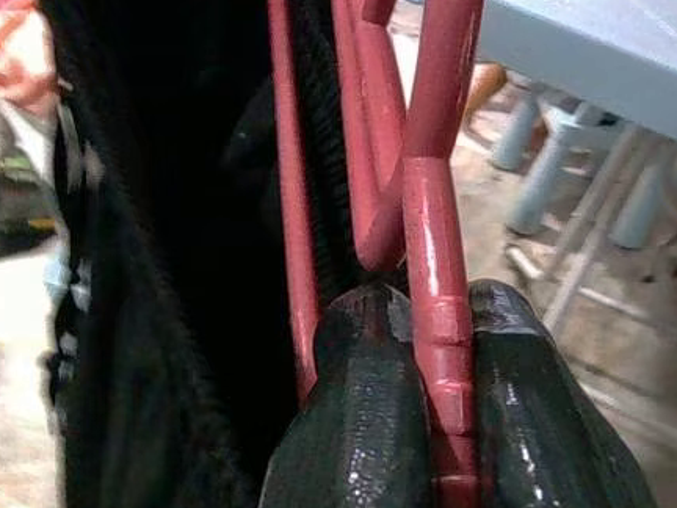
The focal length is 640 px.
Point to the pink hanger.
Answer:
[436,177]

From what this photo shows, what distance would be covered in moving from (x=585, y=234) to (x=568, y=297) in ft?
0.31

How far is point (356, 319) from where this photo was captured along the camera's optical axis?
76 millimetres

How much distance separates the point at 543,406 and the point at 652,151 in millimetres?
834

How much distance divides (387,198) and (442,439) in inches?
1.46

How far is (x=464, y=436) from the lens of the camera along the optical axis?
6.3 cm

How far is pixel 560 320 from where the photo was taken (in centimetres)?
88.5

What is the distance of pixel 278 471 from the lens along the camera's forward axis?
2.40 inches

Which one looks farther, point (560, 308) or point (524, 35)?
point (560, 308)

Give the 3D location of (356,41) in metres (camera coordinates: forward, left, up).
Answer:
(0.116, -0.003, 0.039)

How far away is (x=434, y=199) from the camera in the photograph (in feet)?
0.25

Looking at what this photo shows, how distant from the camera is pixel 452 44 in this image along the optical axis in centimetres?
7.5

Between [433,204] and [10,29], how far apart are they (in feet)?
1.94

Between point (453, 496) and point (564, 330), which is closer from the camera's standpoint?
point (453, 496)

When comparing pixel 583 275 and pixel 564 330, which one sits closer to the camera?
pixel 583 275

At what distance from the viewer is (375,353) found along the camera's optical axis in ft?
0.22

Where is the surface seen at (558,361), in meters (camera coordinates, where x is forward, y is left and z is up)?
(0.067, -0.024, -0.012)

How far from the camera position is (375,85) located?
10.5 cm
